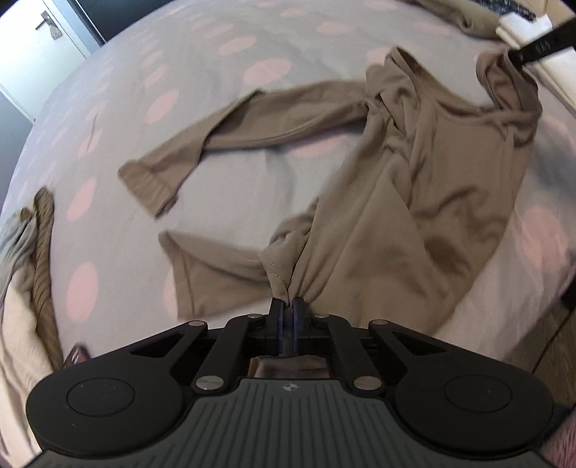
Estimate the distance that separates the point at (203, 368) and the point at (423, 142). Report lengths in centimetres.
21.6cm
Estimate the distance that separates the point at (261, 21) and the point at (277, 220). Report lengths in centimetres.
54.6cm
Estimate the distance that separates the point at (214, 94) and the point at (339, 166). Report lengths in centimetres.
22.9cm
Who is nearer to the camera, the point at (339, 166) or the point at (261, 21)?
the point at (339, 166)
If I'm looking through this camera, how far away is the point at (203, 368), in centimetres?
6.5cm
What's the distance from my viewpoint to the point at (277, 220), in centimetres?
22.2cm
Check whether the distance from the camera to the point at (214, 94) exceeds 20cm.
yes
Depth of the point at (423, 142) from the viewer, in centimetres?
19.1cm
